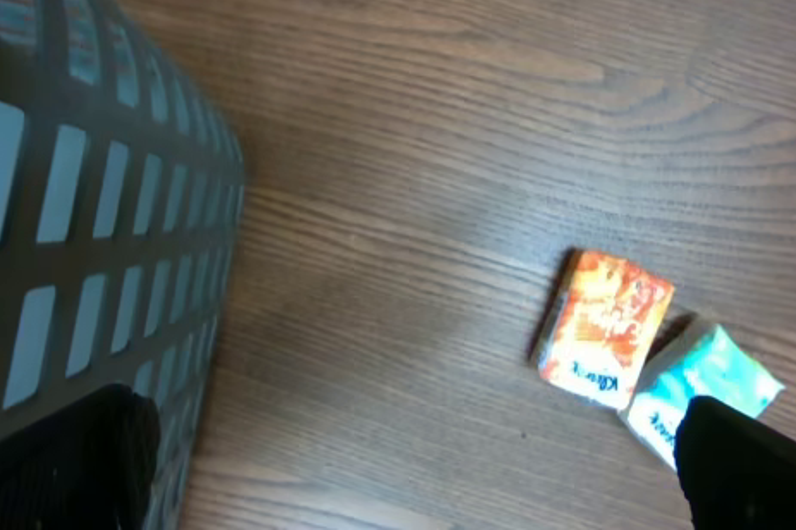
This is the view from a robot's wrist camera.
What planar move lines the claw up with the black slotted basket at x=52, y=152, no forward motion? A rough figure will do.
Needs 76 mm left and 34 mm up to point at the black slotted basket.
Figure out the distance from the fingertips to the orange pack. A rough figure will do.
Estimated at 234 mm.
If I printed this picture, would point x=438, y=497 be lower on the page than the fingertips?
Yes.
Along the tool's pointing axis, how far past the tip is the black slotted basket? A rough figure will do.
Approx. 42 mm.
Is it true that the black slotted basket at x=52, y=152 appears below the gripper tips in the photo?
No.
